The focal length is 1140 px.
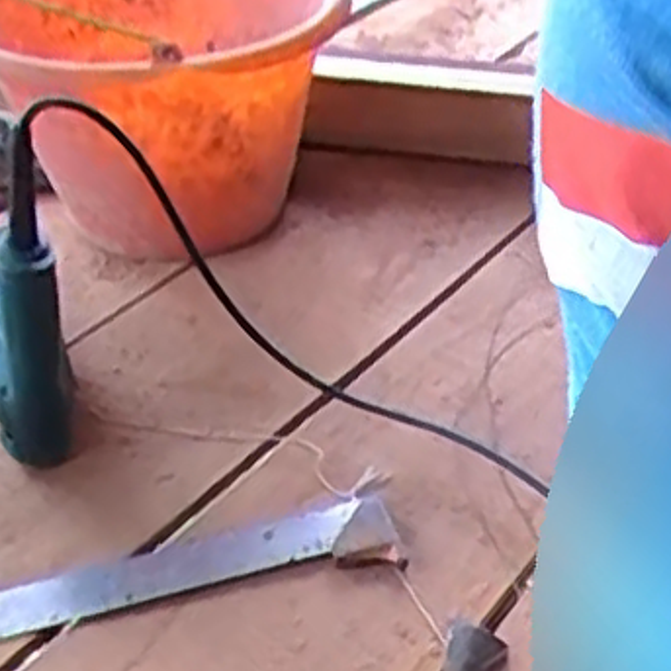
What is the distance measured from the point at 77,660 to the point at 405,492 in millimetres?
227

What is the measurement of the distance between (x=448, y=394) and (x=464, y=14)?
647 millimetres

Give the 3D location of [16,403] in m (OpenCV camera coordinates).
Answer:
(-0.195, 0.042, 0.707)

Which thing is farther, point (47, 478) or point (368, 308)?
point (368, 308)

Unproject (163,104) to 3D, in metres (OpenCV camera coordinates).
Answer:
(-0.115, -0.154, 0.786)

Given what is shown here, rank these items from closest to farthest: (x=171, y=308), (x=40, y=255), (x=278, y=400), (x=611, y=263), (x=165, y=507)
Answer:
(x=611, y=263), (x=40, y=255), (x=165, y=507), (x=278, y=400), (x=171, y=308)

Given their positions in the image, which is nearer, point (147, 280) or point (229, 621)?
point (229, 621)

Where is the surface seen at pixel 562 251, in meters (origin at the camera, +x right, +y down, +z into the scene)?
(0.046, -0.017, 0.232)

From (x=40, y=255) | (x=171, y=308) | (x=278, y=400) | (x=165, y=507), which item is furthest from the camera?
(x=171, y=308)

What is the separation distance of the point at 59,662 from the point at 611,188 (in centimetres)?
49.8

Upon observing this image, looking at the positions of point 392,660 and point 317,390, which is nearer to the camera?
point 392,660

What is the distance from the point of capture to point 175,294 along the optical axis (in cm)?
87.4

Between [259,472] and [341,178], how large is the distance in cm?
35.6

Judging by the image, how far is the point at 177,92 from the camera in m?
0.79

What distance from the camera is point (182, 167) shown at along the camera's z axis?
830 mm

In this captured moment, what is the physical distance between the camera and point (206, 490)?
72.0 centimetres

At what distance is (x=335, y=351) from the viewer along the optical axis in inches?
32.63

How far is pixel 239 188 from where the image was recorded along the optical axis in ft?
2.85

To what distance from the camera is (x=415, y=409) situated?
0.79 meters

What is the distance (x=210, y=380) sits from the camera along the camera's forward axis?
0.80 metres

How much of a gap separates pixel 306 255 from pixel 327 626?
14.33 inches

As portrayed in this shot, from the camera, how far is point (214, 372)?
80.4 cm

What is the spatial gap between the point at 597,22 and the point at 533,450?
56.8 centimetres
